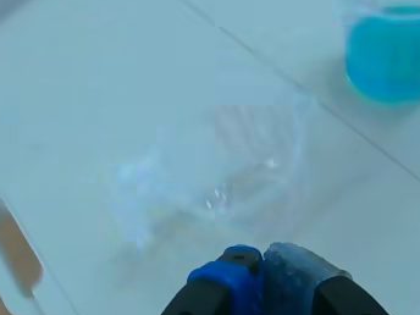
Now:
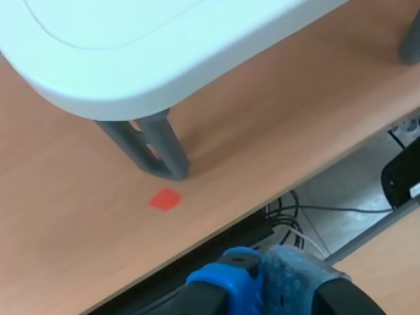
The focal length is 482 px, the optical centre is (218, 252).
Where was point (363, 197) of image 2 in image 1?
out of view
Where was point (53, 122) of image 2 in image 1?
out of view
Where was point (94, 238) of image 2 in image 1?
out of view
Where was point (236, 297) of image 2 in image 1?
on the gripper
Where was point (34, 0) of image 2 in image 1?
out of view
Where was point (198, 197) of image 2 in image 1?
out of view
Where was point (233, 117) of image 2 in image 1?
out of view
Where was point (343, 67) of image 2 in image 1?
out of view
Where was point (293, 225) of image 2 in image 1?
out of view
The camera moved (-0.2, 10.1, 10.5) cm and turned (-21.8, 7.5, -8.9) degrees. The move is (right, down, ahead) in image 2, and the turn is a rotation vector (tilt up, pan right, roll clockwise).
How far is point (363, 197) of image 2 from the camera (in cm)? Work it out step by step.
Match in image 1: out of view, so can't triangulate
Estimated depth ~ 102.3 cm
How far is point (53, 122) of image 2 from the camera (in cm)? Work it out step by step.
Match in image 1: out of view, so can't triangulate
Estimated depth ~ 45.4 cm
